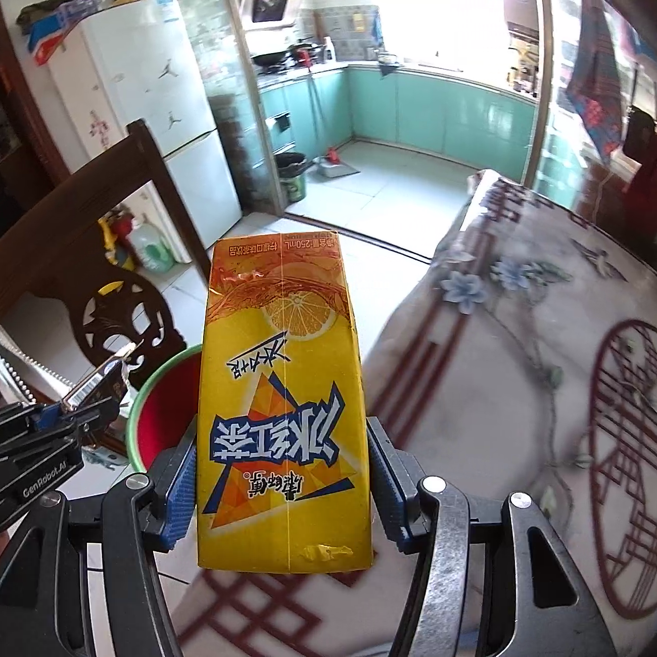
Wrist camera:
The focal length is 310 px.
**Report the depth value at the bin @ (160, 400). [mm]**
436

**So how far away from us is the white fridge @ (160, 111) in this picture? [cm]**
103.5

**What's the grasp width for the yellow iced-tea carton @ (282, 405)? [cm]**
5.4

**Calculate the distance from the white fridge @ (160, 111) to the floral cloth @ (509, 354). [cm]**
151.0

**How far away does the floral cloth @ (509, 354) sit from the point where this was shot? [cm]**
26.2

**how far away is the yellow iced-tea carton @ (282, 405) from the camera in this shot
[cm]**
9.8

